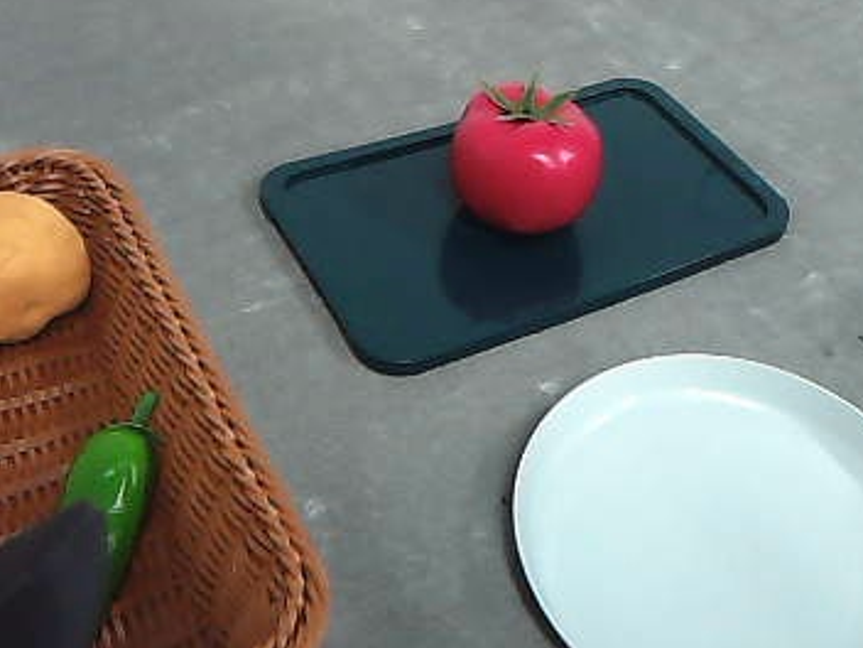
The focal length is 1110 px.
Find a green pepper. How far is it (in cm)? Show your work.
Position in the image: (116, 467)
Edges: (67, 481), (145, 500)
Size in pixels = √((145 - 67)² + (500 - 481)²) = 80 px
Actual size ≈ 2.9 cm
Depth = focal length · actual size / size in pixels = 1110 · 2.9 / 80 = 40.2 cm
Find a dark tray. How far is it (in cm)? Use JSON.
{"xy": [425, 288], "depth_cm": 56.2}
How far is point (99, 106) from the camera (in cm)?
65.3
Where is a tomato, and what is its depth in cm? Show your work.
Position in the image: (523, 148)
Edges: (452, 157), (601, 157)
Size in pixels = 601 - 452 = 149 px
Actual size ≈ 7.8 cm
Depth = focal length · actual size / size in pixels = 1110 · 7.8 / 149 = 58.1 cm
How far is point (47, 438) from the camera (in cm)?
46.4
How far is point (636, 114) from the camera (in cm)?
69.4
